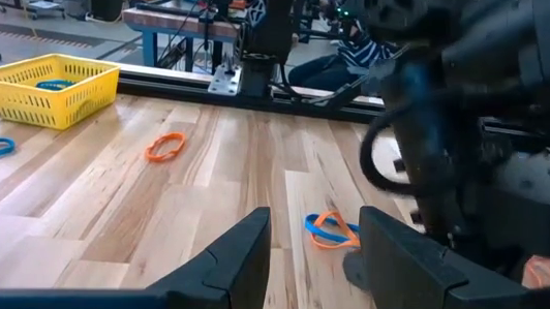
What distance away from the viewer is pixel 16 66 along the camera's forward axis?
1.542 feet

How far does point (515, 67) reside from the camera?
151 mm

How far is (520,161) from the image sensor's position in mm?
189

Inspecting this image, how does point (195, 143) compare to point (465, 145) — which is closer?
point (465, 145)

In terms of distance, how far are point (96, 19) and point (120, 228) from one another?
604.8 centimetres

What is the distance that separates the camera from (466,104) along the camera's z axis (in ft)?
0.603

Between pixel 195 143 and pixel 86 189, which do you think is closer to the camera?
pixel 86 189

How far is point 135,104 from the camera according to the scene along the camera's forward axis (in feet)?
1.811

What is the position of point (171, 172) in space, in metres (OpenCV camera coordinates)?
(-0.119, 0.021, 0.390)

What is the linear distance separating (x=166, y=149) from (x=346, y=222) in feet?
0.804

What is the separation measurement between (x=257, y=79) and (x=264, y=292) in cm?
53.2

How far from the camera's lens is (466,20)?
179mm

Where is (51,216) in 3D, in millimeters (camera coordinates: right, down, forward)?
(-197, 55, 299)

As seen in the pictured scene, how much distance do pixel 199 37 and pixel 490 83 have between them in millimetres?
1557

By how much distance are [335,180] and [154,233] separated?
8.86 inches

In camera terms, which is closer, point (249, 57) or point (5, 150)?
point (5, 150)

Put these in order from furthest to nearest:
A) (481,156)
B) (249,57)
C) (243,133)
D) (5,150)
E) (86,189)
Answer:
(249,57), (243,133), (5,150), (86,189), (481,156)

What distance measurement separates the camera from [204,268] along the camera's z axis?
0.065 meters

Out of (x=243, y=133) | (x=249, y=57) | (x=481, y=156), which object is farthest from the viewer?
(x=249, y=57)

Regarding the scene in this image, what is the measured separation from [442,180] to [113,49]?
4522mm

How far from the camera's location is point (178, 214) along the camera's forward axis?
324 millimetres

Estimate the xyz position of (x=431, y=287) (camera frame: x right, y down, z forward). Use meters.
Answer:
(0.030, 0.026, 0.062)

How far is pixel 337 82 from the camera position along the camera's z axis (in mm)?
2011
